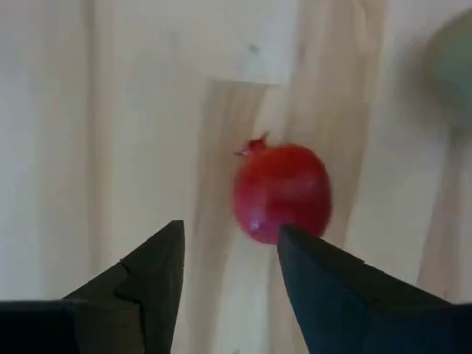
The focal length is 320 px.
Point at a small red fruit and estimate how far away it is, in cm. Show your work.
Position in the image: (282, 187)
Edges: (234, 188), (330, 188)
Size in the image = 330 - 234 = 96 px
Physical size ≈ 4.1 cm
Depth = focal length × physical size / size in the image = 320 × 4.1 / 96 = 13.7 cm
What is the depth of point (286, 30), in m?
0.153
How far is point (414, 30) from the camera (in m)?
0.152
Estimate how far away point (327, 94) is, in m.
0.159
